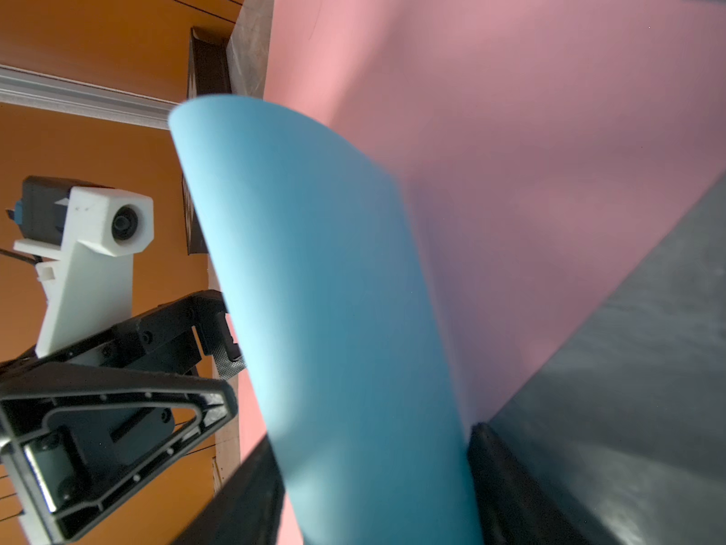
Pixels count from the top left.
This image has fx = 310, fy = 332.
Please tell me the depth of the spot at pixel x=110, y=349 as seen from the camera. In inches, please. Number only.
7.4
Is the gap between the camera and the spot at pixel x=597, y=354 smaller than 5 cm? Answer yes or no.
no
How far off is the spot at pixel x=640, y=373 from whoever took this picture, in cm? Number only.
6.5
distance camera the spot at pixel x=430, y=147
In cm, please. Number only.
11.3
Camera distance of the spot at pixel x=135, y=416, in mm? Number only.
175
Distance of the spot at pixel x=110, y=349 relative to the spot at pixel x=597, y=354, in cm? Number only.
23.7
